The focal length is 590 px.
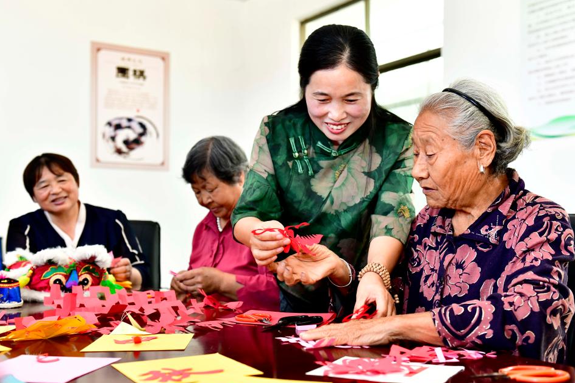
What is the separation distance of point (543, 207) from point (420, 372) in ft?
1.95

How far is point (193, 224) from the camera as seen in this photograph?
4918 millimetres

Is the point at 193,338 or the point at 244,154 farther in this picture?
the point at 244,154

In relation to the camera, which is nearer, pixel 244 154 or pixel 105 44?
pixel 244 154

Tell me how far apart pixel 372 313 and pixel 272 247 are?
27 cm

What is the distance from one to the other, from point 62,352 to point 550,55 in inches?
102

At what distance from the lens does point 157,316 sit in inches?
58.6

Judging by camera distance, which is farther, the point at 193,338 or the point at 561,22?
the point at 561,22

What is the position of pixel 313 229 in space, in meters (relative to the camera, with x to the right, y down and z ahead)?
(0.07, 0.10, 1.60)

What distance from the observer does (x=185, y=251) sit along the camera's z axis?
4.88 m

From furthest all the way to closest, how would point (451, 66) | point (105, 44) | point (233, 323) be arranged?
1. point (105, 44)
2. point (451, 66)
3. point (233, 323)

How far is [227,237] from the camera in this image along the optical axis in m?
2.50

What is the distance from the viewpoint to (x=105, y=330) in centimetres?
127

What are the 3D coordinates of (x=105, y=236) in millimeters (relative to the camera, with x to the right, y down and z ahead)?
(-846, 210, 2733)

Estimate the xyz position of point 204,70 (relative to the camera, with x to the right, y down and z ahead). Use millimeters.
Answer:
(-705, -1032, 5001)

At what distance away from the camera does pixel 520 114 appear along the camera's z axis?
295 cm

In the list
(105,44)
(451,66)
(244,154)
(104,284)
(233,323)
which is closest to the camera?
(233,323)

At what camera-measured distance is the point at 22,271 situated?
190cm

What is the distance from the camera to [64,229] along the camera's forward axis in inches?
108

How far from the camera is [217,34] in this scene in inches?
200

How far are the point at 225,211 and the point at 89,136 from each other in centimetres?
232

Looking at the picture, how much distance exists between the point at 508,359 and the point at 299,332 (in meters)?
0.41

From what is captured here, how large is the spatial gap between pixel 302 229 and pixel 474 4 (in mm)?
2144
